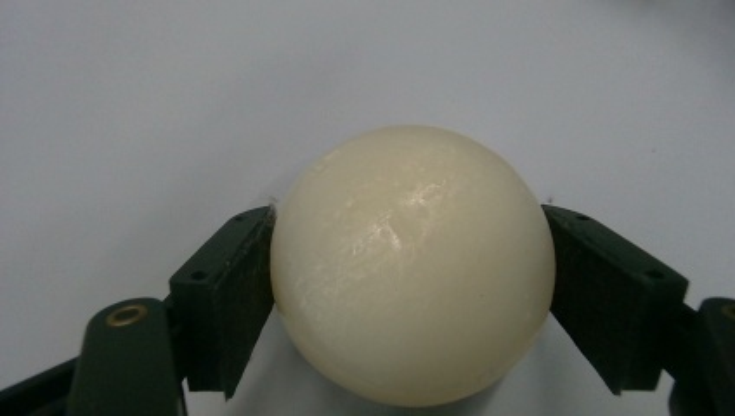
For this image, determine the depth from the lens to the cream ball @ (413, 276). roughly 70 mm
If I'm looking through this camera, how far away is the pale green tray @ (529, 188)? I'd need a view that shows the pale green tray, and this one doesn't.
